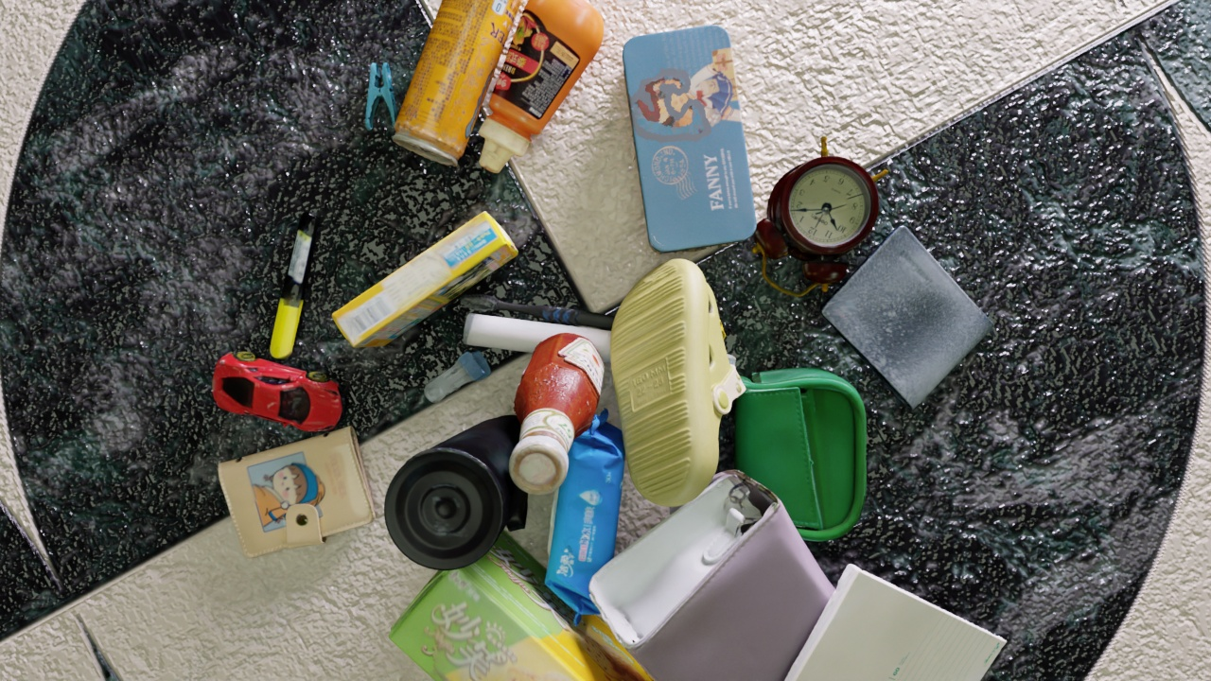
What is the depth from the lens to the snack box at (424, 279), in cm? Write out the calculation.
Edge pixels: (346, 338), (505, 230)
Physical span parallel to the image plane ≈ 15.0 cm
Span in pixels = √((505 - 346)² + (338 - 230)²) = 192 px
Focal length ≈ 870 px
Distance = focal length × physical span / span in pixels = 870 × 15.0 / 192 = 68.0 cm
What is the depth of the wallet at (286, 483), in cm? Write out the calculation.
Edge pixels: (230, 515), (366, 475)
Physical span parallel to the image plane ≈ 11.7 cm
Span in pixels = √((366 - 230)² + (515 - 475)²) = 142 px
Distance = focal length × physical span / span in pixels = 870 × 11.7 / 142 = 71.7 cm
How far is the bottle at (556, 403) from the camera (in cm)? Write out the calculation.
Edge pixels: (583, 336), (519, 488)
Physical span parallel to the image plane ≈ 11.3 cm
Span in pixels = √((583 - 519)² + (488 - 336)²) = 165 px
Distance = focal length × physical span / span in pixels = 870 × 11.3 / 165 = 59.6 cm
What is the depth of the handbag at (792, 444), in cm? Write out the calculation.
Edge pixels: (806, 367), (807, 540)
Physical span parallel to the image plane ≈ 13.7 cm
Span in pixels = √((807 - 806)² + (540 - 367)²) = 173 px
Distance = focal length × physical span / span in pixels = 870 × 13.7 / 173 = 68.9 cm
